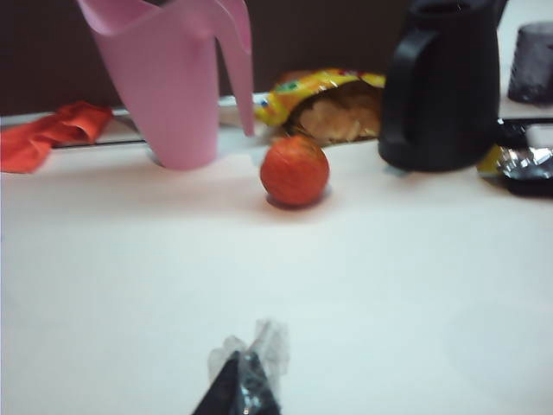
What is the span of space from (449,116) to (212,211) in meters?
0.27

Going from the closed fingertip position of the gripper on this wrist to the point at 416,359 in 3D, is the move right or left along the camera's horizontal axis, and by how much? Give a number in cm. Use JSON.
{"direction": "right", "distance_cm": 9.9}

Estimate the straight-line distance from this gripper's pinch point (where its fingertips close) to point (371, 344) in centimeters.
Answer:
20.2

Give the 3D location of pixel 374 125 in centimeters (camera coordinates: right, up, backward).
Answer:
(12.9, 11.1, -54.4)

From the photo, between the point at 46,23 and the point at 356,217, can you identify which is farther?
the point at 46,23

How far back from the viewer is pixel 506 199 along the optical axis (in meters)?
0.39

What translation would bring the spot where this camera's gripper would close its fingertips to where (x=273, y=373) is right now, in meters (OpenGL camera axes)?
(0.004, -0.075, -0.169)

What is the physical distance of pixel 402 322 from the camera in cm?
28.7

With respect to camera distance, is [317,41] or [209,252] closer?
[209,252]

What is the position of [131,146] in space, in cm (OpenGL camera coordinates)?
(-23.7, 9.4, -62.5)

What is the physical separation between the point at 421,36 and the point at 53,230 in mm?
442

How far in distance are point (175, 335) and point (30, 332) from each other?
5.00 inches

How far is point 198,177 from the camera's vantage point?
1.680 feet

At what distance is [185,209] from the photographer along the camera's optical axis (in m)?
0.45

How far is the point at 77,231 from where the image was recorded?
0.44 meters

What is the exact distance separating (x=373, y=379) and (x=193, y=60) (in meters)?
0.37

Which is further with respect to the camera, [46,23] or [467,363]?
[46,23]

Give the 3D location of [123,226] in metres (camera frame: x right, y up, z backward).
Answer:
(-0.175, -0.022, -0.439)

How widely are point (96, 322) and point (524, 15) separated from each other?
95.8 centimetres

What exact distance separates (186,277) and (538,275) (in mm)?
291

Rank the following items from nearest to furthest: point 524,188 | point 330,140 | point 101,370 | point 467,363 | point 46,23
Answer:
point 467,363
point 101,370
point 524,188
point 330,140
point 46,23

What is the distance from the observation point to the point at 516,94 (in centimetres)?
58.7

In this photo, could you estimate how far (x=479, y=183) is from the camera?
0.42 metres

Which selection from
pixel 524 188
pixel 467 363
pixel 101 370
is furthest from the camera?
pixel 524 188

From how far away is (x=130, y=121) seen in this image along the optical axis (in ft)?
2.35

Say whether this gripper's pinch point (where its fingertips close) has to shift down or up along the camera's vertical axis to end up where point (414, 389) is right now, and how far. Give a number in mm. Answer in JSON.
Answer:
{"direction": "down", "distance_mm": 76}

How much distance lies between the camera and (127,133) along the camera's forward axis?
2.203 feet
